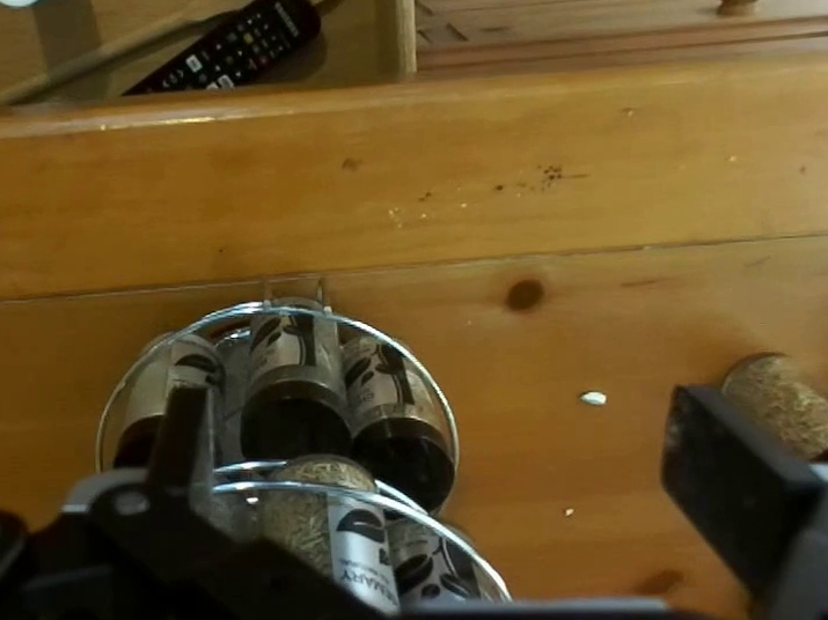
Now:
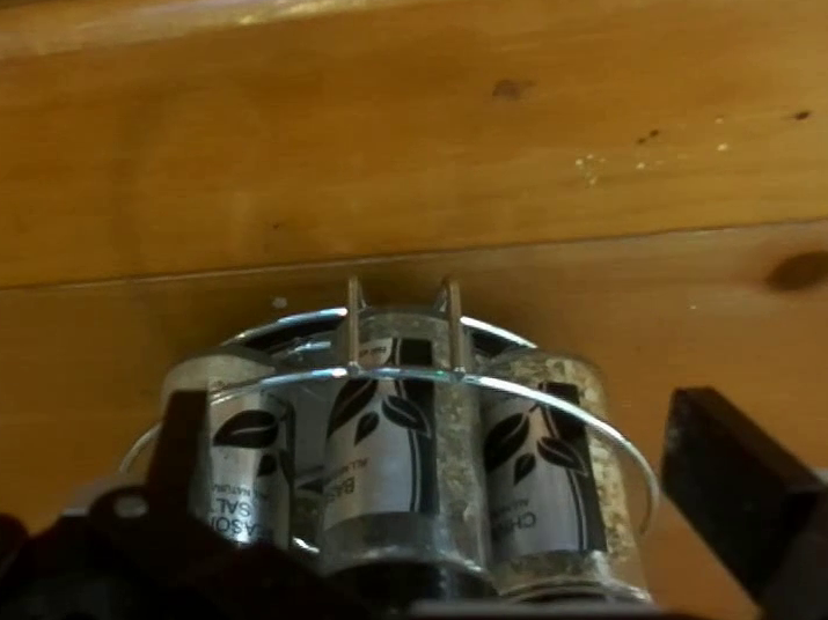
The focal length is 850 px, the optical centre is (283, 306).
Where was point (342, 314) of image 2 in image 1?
[258, 307]
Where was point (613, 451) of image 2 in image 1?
[421, 383]
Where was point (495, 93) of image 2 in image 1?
[343, 165]
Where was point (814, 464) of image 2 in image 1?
[572, 469]
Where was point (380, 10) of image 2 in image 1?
[284, 115]
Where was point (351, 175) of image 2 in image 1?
[266, 215]
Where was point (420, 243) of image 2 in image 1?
[305, 267]
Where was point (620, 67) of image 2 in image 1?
[405, 154]
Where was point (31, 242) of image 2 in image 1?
[66, 258]
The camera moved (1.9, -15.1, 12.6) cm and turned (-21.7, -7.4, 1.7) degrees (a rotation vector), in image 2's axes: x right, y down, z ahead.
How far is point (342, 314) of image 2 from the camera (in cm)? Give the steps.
In image 1: (258, 307)
Lens distortion: small
Without the rotation = (258, 307) rotated by (21.7, 7.4, -1.7) degrees = (367, -33)
Disparity in y = -33 − 314 = -347 px
Pixels from centre = -33 − 306 = -339 px
Depth = (focal length × move down − pixels from centre × move ahead) / disparity = (850 × (-15.1) − (-339) × 12.6) / (-347) = (-12835 − (-4271.4)) / (-347) = -8563.6 / (-347) = 24.7 cm
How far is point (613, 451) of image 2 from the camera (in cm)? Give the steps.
In image 1: (421, 383)
Lens distortion: small
Without the rotation = (421, 383) rotated by (21.7, 7.4, -1.7) degrees = (544, 44)
Disparity in y = 44 − 451 = -407 px
Pixels from centre = 44 − 306 = -262 px
Depth = (focal length × move down − pixels from centre × move ahead) / disparity = (850 × (-15.1) − (-262) × 12.6) / (-407) = (-12835 − (-3301.2)) / (-407) = -9533.8 / (-407) = 23.4 cm
